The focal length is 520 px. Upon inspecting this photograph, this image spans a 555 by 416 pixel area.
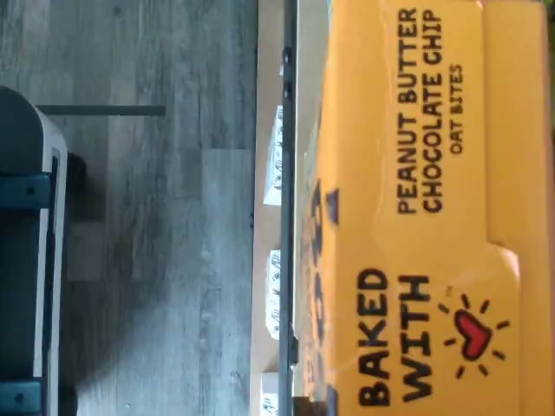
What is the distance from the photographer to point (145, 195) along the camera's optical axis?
3.196ft

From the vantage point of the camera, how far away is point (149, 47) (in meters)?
1.013

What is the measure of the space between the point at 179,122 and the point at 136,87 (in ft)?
0.346

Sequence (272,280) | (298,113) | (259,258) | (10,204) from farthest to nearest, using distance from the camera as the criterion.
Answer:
(259,258) → (272,280) → (10,204) → (298,113)

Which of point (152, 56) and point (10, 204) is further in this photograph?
point (152, 56)

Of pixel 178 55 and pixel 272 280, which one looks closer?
pixel 272 280

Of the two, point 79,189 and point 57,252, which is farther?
point 79,189

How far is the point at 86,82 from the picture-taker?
995mm

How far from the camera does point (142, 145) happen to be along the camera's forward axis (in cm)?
98.6

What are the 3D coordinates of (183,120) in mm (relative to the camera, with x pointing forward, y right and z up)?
(999, -194, 186)

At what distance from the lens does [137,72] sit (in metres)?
1.005

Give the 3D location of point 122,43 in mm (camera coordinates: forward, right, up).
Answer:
(1010, -311, 333)

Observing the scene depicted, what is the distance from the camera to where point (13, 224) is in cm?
63.1

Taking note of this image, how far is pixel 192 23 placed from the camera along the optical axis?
1025mm

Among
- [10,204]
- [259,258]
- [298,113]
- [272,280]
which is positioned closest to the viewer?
[298,113]

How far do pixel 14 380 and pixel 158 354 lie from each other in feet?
1.192

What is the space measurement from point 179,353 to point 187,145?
38.4 cm

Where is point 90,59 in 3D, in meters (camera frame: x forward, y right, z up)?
(1.002, -0.369, 0.301)

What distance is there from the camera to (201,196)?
98.2 centimetres

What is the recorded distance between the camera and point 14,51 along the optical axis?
0.993 metres

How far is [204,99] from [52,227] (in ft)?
1.430

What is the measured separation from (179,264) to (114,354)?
0.624 feet

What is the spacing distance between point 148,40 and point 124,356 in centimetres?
59.4
